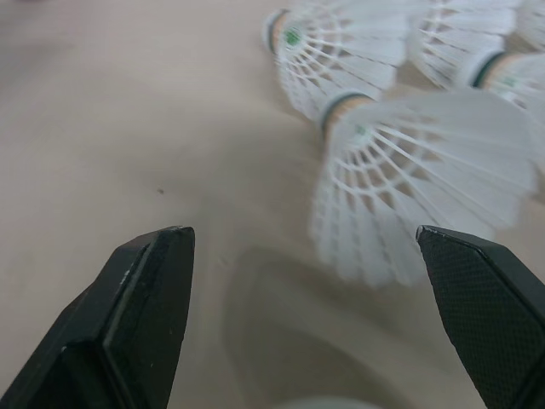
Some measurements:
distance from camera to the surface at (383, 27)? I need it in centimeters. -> roughly 16.1 centimeters
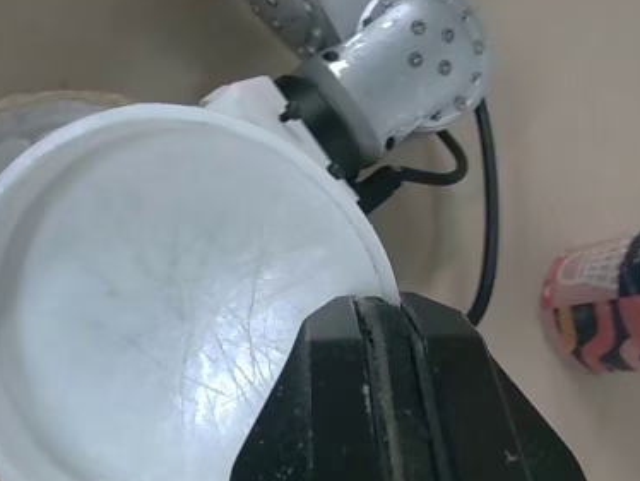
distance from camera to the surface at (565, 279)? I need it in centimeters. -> roughly 32.9 centimeters
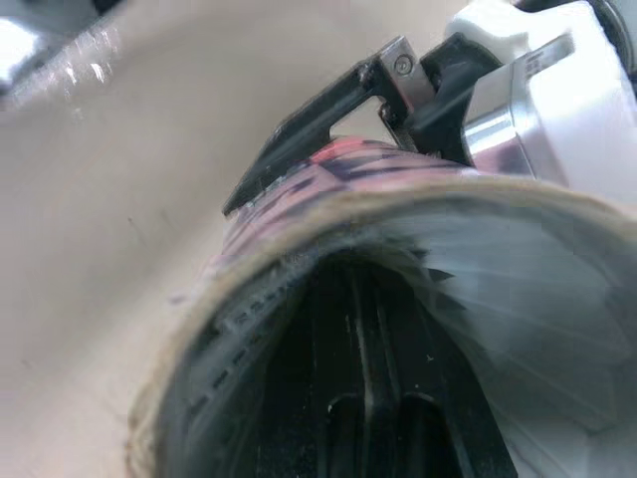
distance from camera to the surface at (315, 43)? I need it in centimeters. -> roughly 22.0 centimeters
